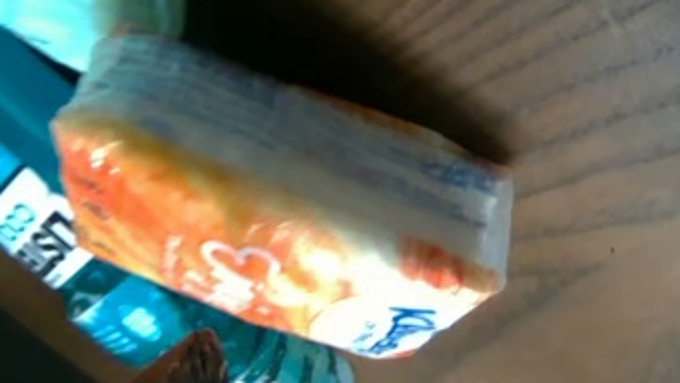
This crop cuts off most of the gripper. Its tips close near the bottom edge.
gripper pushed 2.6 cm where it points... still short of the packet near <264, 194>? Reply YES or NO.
NO
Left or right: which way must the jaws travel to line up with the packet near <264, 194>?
left
